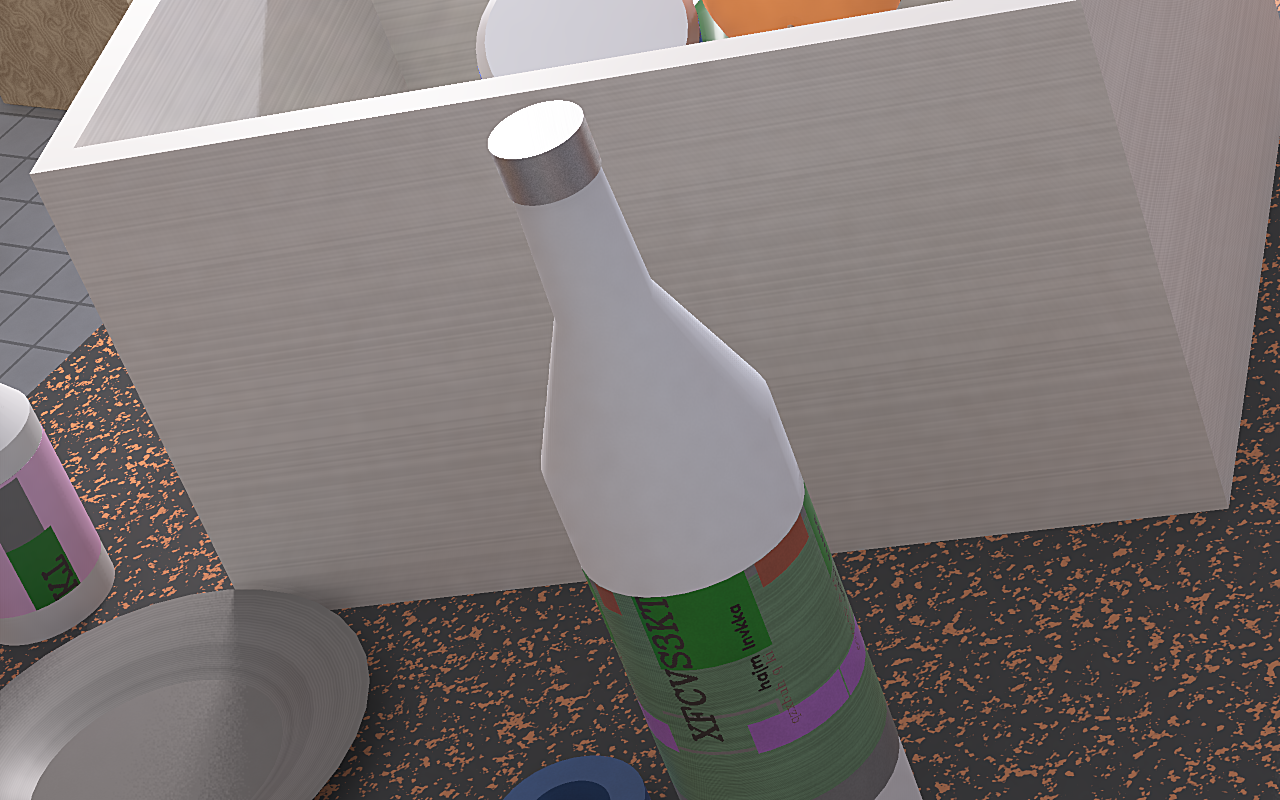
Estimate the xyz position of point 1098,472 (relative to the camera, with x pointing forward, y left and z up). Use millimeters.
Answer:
(1316, -167, -26)

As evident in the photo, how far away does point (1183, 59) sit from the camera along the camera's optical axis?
1336mm

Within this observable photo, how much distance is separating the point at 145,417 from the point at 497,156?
0.576m

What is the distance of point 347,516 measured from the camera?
1.409 metres

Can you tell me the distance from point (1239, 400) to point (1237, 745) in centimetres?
18.6

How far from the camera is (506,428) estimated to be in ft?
4.474

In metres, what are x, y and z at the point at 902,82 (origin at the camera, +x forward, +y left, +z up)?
(1.229, -0.089, 0.108)

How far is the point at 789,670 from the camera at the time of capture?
114.6 centimetres

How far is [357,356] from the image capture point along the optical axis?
1357 millimetres

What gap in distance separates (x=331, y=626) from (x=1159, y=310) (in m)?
0.353

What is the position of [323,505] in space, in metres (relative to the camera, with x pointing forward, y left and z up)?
(1.408, 0.123, -0.041)

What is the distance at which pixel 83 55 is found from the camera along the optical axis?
319.8 cm

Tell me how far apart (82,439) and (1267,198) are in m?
0.532

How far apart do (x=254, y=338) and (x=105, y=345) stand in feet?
1.061

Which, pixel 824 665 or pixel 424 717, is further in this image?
pixel 424 717

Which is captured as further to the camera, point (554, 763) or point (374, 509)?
point (374, 509)

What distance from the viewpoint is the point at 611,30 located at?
135.9 centimetres

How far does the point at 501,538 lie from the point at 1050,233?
0.878 feet

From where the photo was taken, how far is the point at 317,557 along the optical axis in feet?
4.679

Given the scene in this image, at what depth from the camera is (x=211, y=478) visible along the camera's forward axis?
4.633 feet

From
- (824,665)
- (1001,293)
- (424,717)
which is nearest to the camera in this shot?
(824,665)

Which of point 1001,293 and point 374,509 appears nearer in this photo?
point 1001,293

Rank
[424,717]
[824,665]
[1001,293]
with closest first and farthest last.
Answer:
[824,665]
[1001,293]
[424,717]
